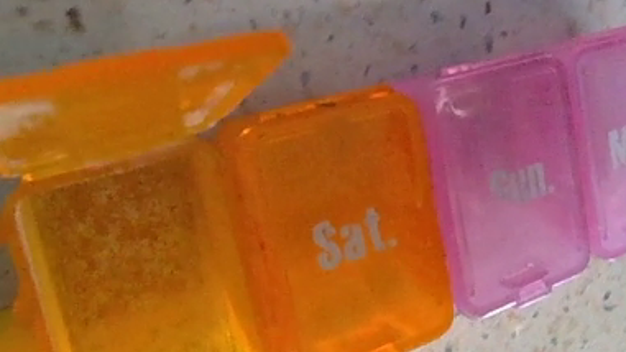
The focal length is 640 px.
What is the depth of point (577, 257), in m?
0.109
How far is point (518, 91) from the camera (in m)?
0.103
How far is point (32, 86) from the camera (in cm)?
5.5
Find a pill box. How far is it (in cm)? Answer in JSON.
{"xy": [331, 170], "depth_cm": 9.1}
